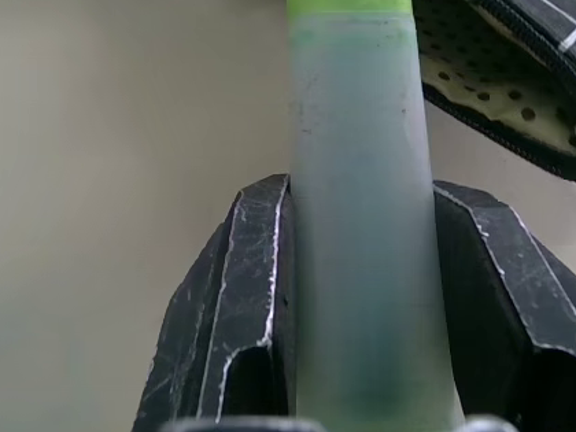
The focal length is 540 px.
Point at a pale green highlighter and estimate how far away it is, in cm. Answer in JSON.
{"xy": [375, 379], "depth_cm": 7.9}
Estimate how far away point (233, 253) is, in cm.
6.9
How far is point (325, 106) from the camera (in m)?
0.092
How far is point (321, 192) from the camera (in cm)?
8.7
